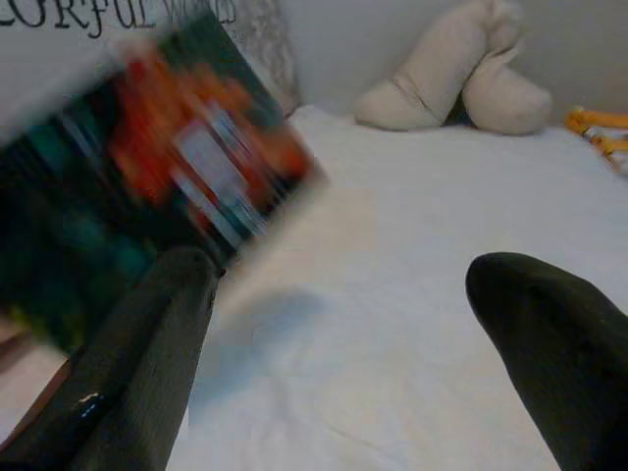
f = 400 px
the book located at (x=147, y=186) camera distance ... 234 millimetres
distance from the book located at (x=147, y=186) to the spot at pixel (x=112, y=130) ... 36 millimetres
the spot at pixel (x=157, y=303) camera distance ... 72 millimetres
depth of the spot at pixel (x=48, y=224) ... 214 millimetres
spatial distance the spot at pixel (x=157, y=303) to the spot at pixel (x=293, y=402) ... 244 millimetres
